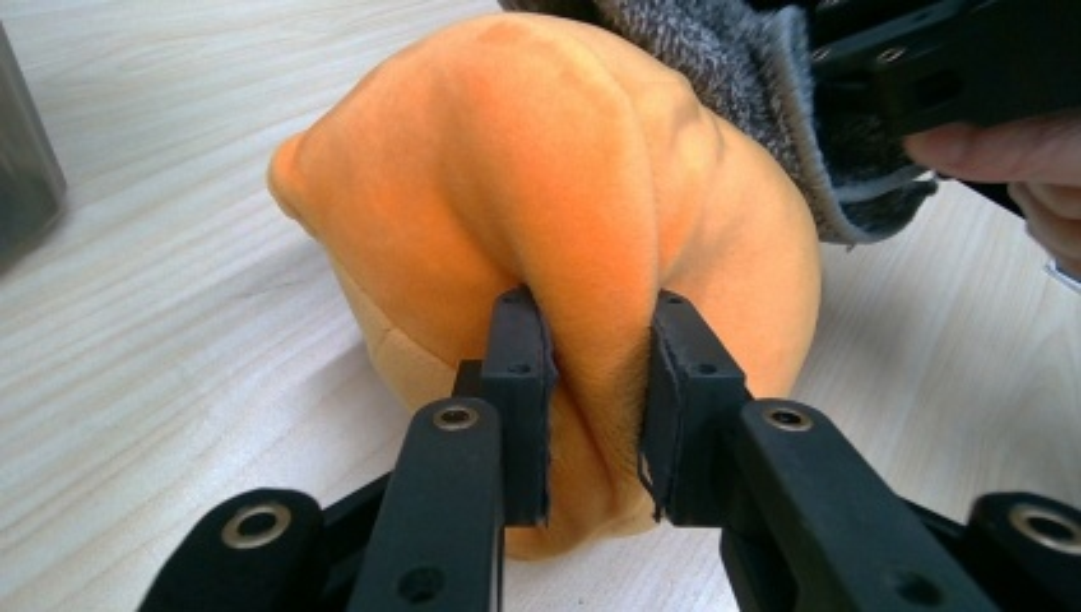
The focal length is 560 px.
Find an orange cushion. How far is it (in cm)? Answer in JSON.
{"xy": [536, 218], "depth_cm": 9.0}
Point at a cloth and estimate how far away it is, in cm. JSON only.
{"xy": [753, 87], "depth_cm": 14.6}
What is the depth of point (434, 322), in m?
0.113
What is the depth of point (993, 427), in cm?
21.4
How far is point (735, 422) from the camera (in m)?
0.074
